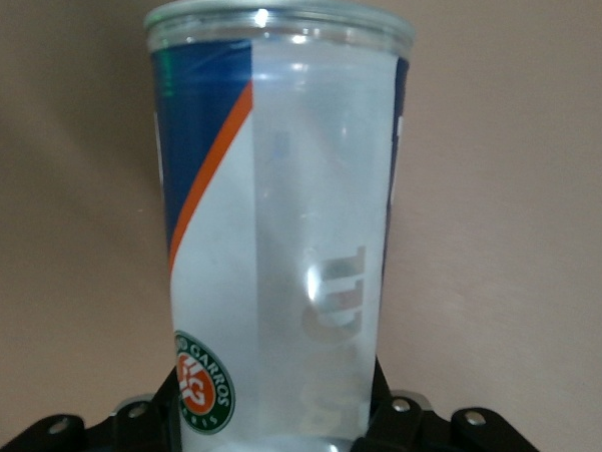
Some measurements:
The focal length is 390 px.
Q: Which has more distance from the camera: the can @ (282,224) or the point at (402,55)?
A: the point at (402,55)
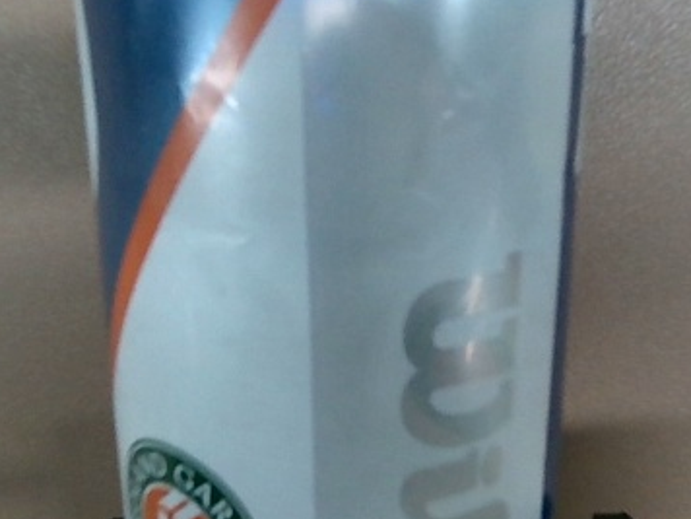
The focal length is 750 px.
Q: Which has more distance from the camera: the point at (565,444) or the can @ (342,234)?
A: the point at (565,444)
